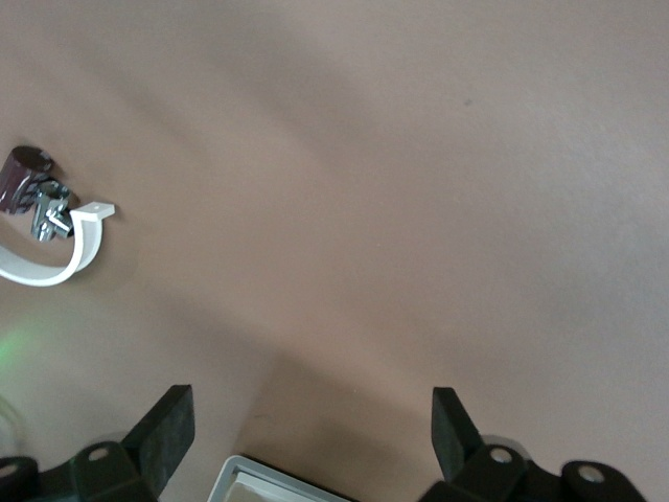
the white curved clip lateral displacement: left: 30.0 centimeters
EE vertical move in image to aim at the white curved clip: up
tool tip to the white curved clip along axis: 23.9 centimeters
